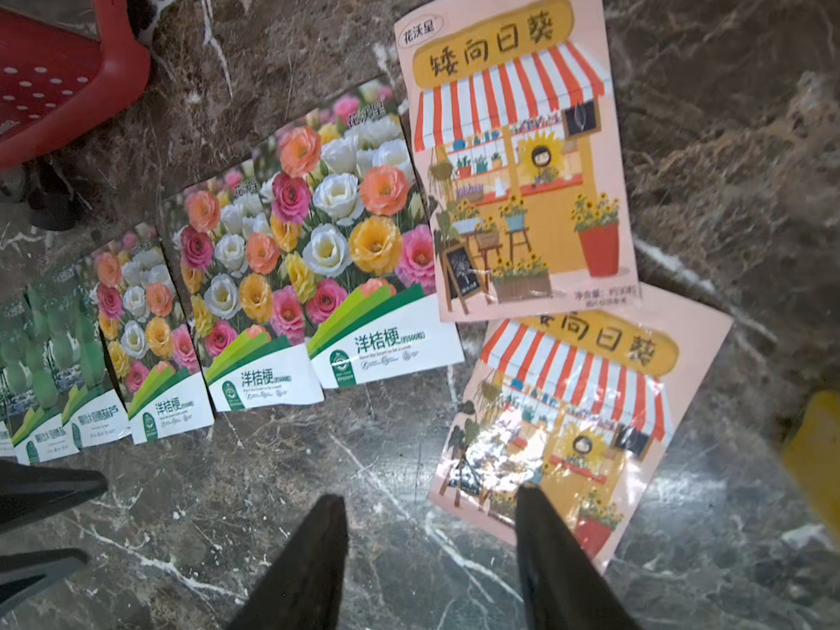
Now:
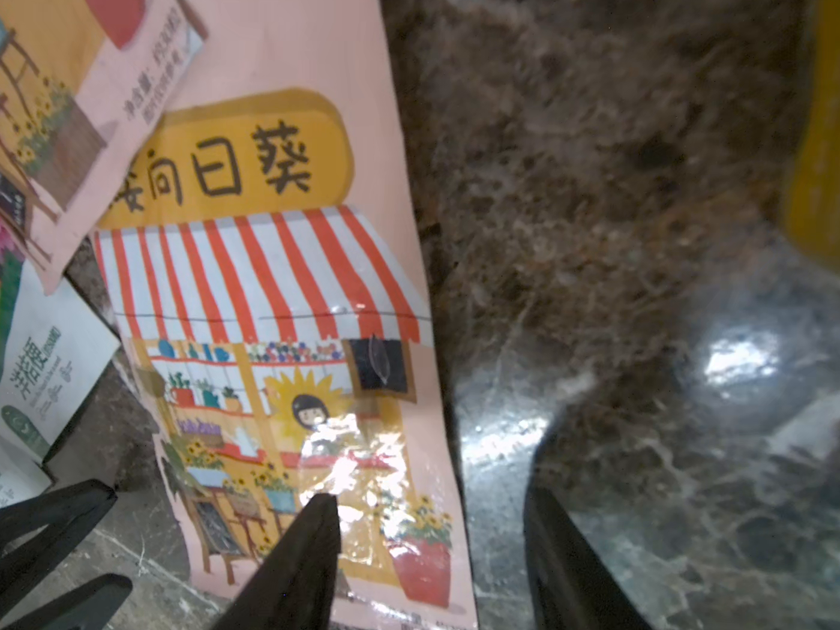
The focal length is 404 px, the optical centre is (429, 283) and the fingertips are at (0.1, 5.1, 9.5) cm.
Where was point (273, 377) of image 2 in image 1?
[575, 422]
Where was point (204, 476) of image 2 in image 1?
[487, 450]
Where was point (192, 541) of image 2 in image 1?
[440, 474]
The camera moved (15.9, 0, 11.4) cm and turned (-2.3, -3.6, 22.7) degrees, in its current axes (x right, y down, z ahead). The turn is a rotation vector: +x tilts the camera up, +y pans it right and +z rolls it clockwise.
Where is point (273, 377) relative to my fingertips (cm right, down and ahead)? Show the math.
Same point in image 1: (575, 422)
Lens distortion: small
Corrected for the turn = (575, 422) rotated by (2.3, 3.6, -22.7) degrees = (643, 335)
Parallax in x = 643 − 273 = 370 px
Pixels from centre = 643 − 429 = 214 px
Depth = (focal length × move right − pixels from centre × move ahead) / parallax = (404 × 15.9 − 214 × 11.4) / 370 = (6423.6 − 2439.6) / 370 = 3984 / 370 = 10.8 cm
Right of the camera ≈ -4.2 cm
Down from the camera ≈ 2.3 cm
From the fingertips = (right, down, depth) − fingertips = (-4.2, 2.3, 10.8) − (0.1, 5.1, 9.5) = (-4.3, -2.8, 1.3) cm
Between the fingers? no
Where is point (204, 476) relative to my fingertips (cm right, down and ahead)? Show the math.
Same point in image 1: (487, 450)
Lens distortion: small
Corrected for the turn = (487, 450) rotated by (2.3, 3.6, -22.7) degrees = (569, 394)
Parallax in x = 569 − 204 = 365 px
Pixels from centre = 569 − 429 = 140 px
Depth = (focal length × move right − pixels from centre × move ahead) / parallax = (404 × 15.9 − 140 × 11.4) / 365 = (6423.6 − 1596) / 365 = 4827.6 / 365 = 13.2 cm
Right of the camera ≈ -7.4 cm
Down from the camera ≈ 5.9 cm
From the fingertips = (right, down, depth) − fingertips = (-7.4, 5.9, 13.2) − (0.1, 5.1, 9.5) = (-7.5, 0.8, 3.7) cm
Between the fingers? no
